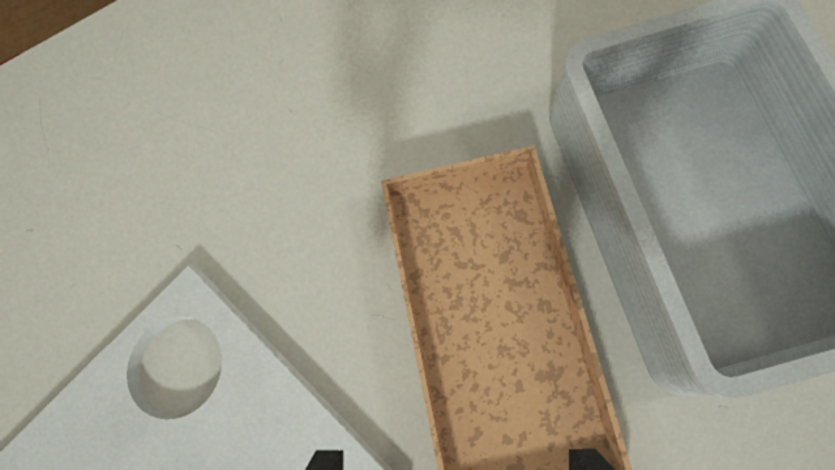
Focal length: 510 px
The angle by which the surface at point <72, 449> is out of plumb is 90°.
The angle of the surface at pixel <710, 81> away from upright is 90°.
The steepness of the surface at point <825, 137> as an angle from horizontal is 90°.
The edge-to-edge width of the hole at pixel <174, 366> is 3.8 centimetres.
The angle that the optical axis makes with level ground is 73°.
